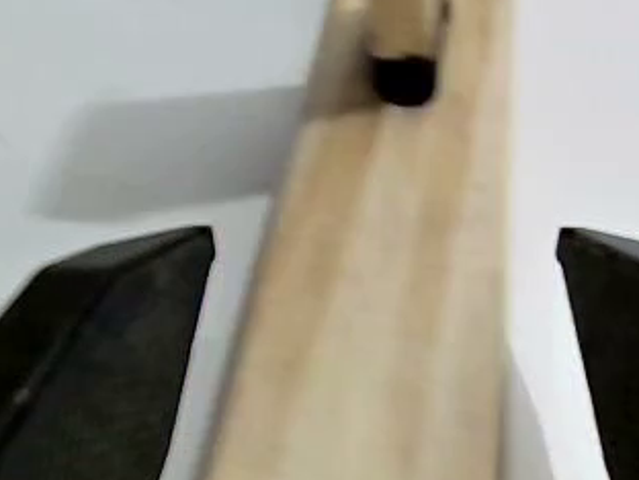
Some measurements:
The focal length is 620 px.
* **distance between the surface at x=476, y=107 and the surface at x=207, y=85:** 6 centimetres.
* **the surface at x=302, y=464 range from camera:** 7 centimetres.
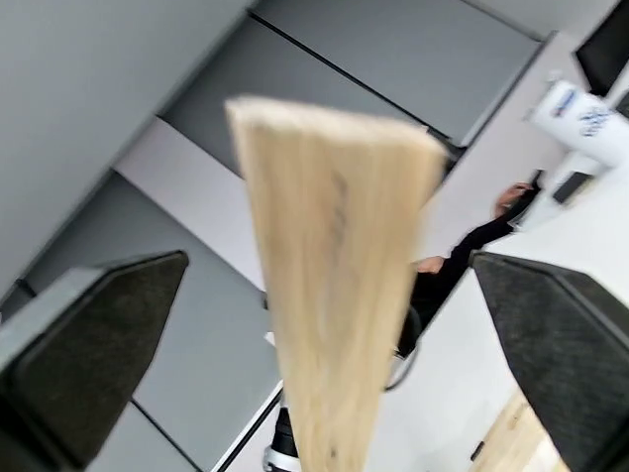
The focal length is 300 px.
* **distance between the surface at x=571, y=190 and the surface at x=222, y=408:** 188 centimetres.
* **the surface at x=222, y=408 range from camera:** 172 centimetres.
